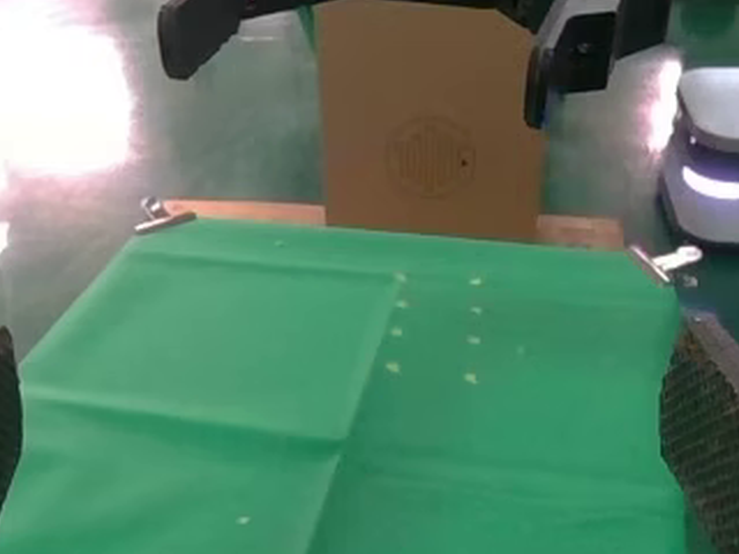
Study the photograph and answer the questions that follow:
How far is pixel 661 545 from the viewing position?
2.533 ft

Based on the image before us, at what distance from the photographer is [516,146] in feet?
6.172

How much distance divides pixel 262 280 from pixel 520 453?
337mm

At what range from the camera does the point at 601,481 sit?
0.826 metres

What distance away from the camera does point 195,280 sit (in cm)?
103.1

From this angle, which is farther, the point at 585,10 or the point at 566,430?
the point at 566,430

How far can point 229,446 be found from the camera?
830 mm

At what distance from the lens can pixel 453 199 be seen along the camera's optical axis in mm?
1955

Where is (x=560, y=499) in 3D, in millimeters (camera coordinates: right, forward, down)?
(148, 804, 176)

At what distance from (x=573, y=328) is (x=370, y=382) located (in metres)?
0.224

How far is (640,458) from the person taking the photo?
855 mm

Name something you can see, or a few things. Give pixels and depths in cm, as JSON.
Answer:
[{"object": "brown cardboard box", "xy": [433, 139], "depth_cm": 188.9}]

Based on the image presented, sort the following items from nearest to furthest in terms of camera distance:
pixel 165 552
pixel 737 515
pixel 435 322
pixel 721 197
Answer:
pixel 737 515, pixel 165 552, pixel 435 322, pixel 721 197

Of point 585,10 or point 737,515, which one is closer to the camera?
point 737,515

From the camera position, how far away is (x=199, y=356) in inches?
36.55

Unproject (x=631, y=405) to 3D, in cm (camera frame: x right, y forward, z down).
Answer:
(23.0, 91.4, 11.4)

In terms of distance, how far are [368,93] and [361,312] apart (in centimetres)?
92.3

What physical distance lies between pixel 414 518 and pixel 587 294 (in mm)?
378
